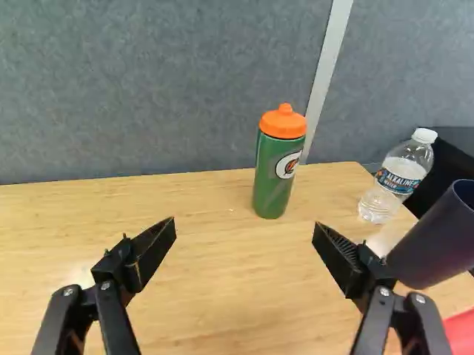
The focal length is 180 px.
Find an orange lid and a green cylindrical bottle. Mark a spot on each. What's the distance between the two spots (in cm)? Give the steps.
Orange lid: pixel (284, 123), depth ≈ 25.0 cm
Green cylindrical bottle: pixel (280, 140), depth ≈ 25.7 cm
Offset in the image plane ≈ 2.3 cm
Depth offset = 25.7 - 25.0 = 0.7 cm
Straight-line distance = √(offset in the image plane² + depth offset²) = √(2.3² + 0.7²) = 2.4 cm
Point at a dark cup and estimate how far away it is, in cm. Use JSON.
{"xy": [435, 251], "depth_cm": 22.9}
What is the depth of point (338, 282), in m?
0.134
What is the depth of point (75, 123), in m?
0.389
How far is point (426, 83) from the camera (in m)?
0.445
